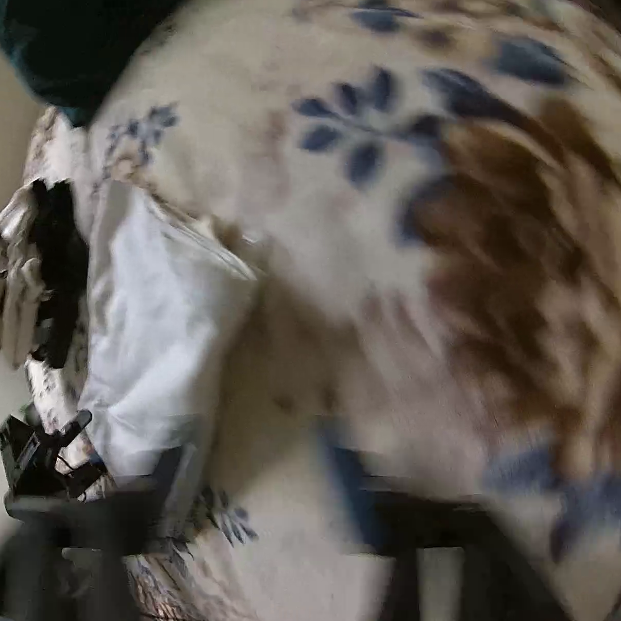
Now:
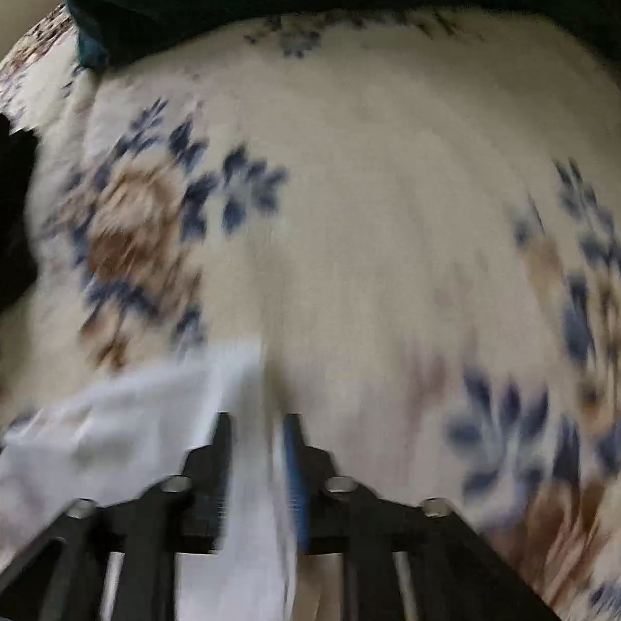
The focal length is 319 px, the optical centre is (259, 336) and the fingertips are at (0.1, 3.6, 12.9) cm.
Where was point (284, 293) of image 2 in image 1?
[188, 153]
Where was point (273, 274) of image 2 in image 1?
[181, 148]
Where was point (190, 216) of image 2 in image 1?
[143, 155]
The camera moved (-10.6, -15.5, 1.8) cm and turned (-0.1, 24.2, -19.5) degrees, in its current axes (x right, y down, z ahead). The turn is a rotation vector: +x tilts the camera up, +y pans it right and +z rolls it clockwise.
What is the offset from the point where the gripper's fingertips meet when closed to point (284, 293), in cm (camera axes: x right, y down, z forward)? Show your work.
Same point in image 1: (188, 153)
Lens distortion: too large to triangulate
Depth ≈ 17.6 cm
Right of the camera = (x - centre x) * depth / focal length = (284 - 259) * 17.6 / 319 = 1.4 cm
Down from the camera = (y - centre y) * depth / focal length = (293 - 336) * 17.6 / 319 = -2.4 cm
From the fingertips = (right, down, depth) - fingertips = (1.4, -2.4, 17.6) - (0.1, 3.6, 12.9) = (1.3, -6.0, 4.7) cm
Between the fingers? no
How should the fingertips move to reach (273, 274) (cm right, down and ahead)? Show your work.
Same point in image 1: (181, 148)
Lens distortion: too large to triangulate
Depth ≈ 17.9 cm
Right of the camera = (x - centre x) * depth / focal length = (273 - 259) * 17.9 / 319 = 0.8 cm
Down from the camera = (y - centre y) * depth / focal length = (274 - 336) * 17.9 / 319 = -3.5 cm
From the fingertips = (right, down, depth) - fingertips = (0.8, -3.5, 17.9) - (0.1, 3.6, 12.9) = (0.7, -7.1, 5.0) cm
Between the fingers? no
